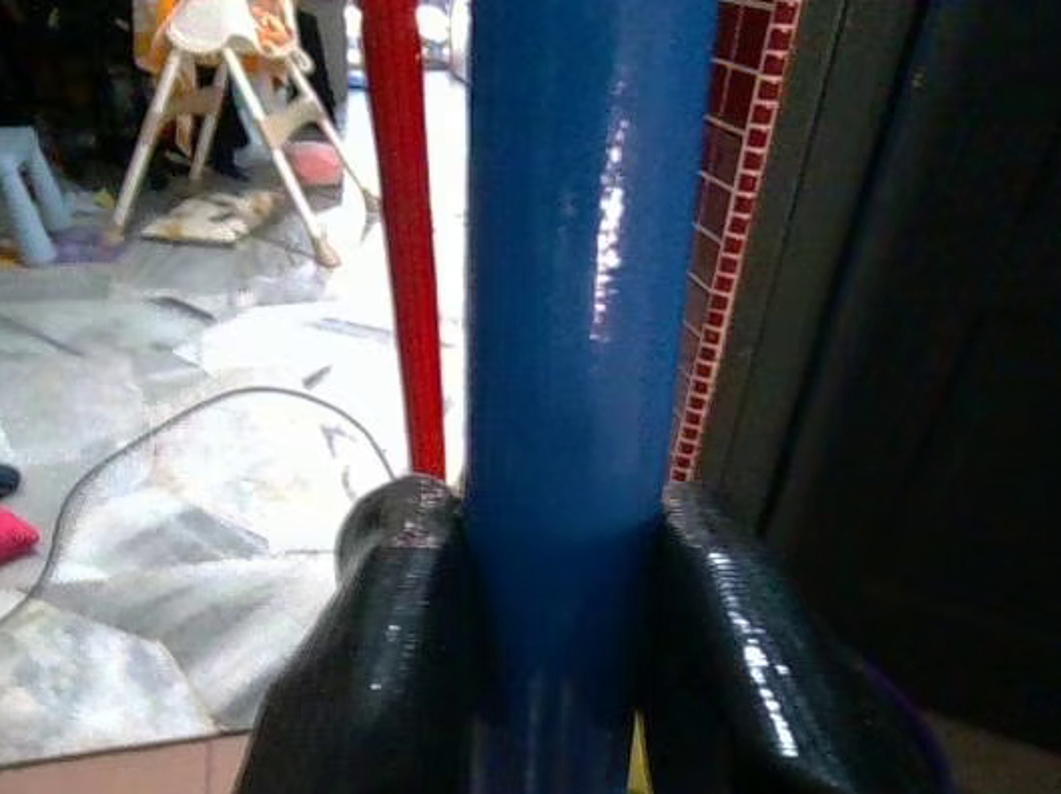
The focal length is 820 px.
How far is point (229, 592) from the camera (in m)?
1.167
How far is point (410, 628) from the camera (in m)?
0.066
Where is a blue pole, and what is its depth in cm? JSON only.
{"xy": [586, 85], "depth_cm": 6.5}
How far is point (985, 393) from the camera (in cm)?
80.6
